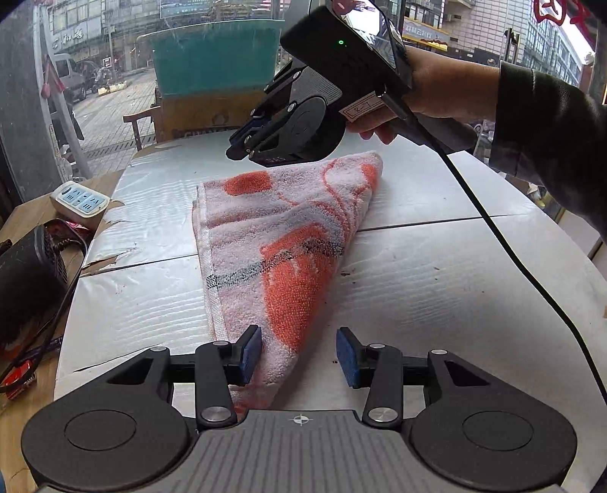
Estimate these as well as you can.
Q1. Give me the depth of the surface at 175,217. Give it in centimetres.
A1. The camera is separated from the surface at 175,217 by 27.5 cm.

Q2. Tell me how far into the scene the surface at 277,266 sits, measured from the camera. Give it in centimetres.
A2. Relative to the camera, the surface at 277,266 sits at a depth of 19.8 cm.

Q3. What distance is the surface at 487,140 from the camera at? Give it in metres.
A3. Along the camera's viewing axis, the surface at 487,140 is 2.121 m out.

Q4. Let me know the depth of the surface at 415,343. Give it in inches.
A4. Seen from the camera, the surface at 415,343 lies at a depth of 7.3 in.

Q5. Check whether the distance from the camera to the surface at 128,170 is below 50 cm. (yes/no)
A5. Yes.

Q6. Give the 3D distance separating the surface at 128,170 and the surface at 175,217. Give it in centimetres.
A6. Between the surface at 128,170 and the surface at 175,217, the distance is 18.4 cm.

